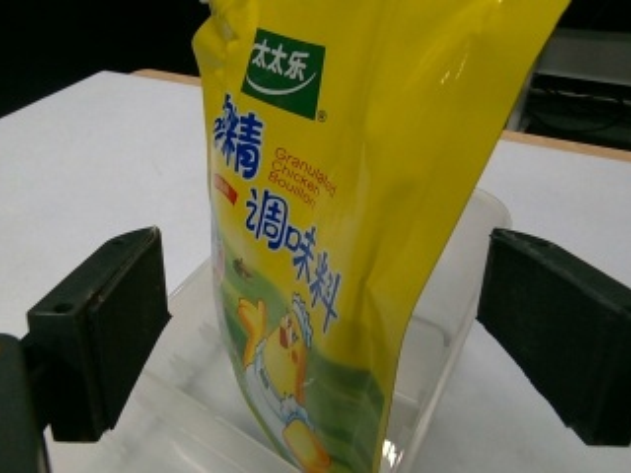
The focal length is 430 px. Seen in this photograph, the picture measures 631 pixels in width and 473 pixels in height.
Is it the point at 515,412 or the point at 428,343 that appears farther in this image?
the point at 428,343

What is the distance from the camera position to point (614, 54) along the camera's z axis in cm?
132.8

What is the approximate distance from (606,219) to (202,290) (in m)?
0.28

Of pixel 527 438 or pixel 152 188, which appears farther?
pixel 152 188

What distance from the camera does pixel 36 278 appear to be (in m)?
0.32

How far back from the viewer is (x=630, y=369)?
0.07 m

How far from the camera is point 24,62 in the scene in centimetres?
86.6

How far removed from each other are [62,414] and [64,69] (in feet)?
3.65

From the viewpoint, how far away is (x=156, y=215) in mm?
362

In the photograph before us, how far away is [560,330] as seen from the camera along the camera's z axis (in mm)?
79

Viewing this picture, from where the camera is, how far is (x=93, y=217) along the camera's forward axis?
36.8cm

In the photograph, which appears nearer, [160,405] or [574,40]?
[160,405]

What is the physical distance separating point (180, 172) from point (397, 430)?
0.31m

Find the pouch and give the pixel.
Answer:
[342, 198]

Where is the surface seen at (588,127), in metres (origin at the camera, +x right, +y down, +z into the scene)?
(1.006, -0.405, 1.649)

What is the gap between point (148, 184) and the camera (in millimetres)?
400

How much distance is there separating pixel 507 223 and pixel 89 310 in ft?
0.58

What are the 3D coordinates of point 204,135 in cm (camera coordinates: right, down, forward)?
(-12.3, -11.2, 46.6)
